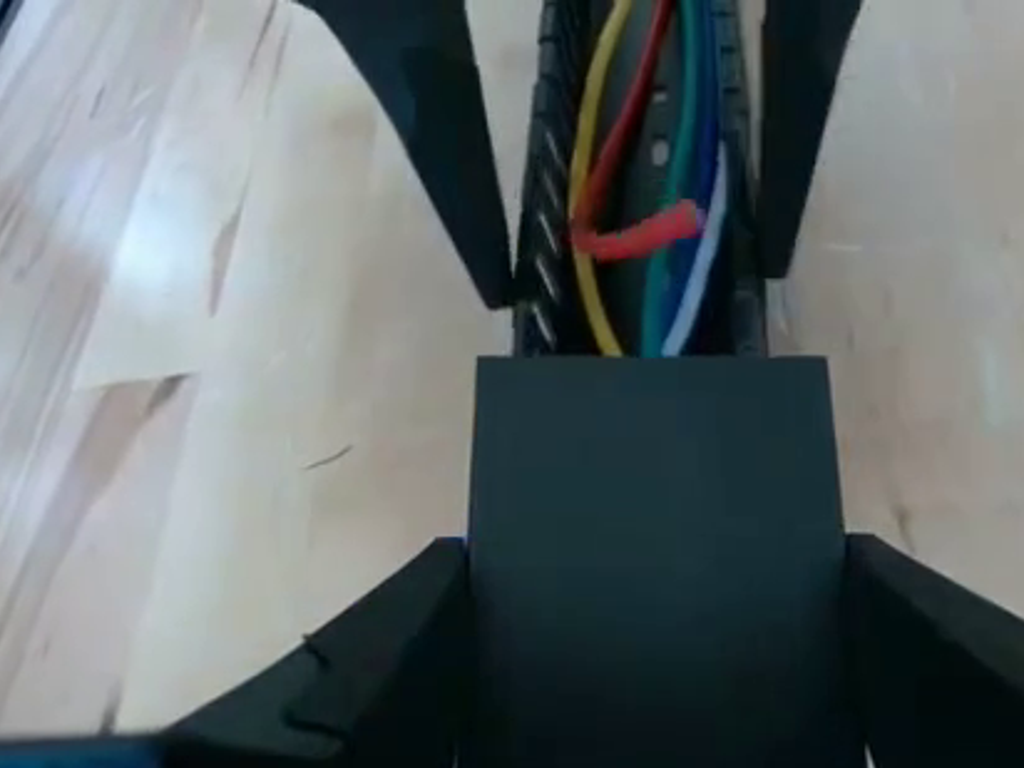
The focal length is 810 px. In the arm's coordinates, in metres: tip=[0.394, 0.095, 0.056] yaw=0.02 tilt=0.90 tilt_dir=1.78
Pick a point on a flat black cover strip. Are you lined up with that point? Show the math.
Flat black cover strip: at (649, 572)
Going straight down, the gripper lands at: (667, 581)
Gap right in the picture ~ 0.000 m
Gap up in the picture ~ -0.003 m
Picture right, in the arm's axes = (cos(yaw), sin(yaw)) = (cos(0.02), sin(0.02)) = (1.000, 0.020)
Picture up, in the arm's axes = (-sin(yaw), cos(yaw)) = (-0.020, 1.000)
Move = gap right * picture right + gap up * picture up = 0.000 * (1.000, 0.020) + (-0.003) * (-0.020, 1.000) = (0.000, -0.003) m
Goal = tip + move = (0.394, 0.095) + (0.000, -0.003) = (0.394, 0.092) m
Length of the move = sqrt(0.000**2 + (-0.003)**2) = 0.003 m
Lined up (within 0.02 m)? 0.003 < 0.02, so yes
